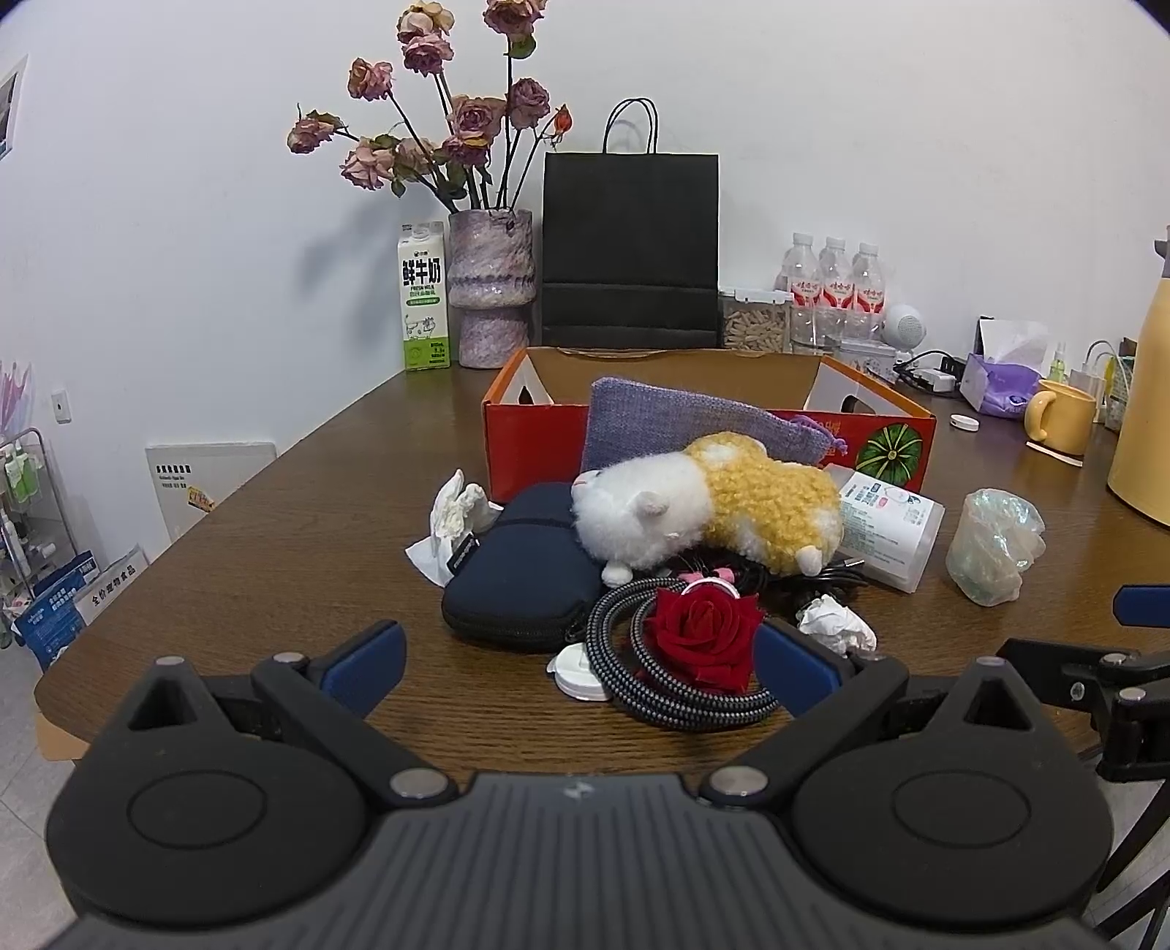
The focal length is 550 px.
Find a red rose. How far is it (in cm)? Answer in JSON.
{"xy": [700, 631], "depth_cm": 20.7}
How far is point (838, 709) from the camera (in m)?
0.08
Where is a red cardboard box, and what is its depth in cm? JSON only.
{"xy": [558, 413], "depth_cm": 33.7}
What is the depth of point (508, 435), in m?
0.35
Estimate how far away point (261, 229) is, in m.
0.82
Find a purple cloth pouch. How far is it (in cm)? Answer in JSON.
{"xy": [635, 420], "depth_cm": 30.5}
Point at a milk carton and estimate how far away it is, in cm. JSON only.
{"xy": [420, 245], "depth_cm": 74.5}
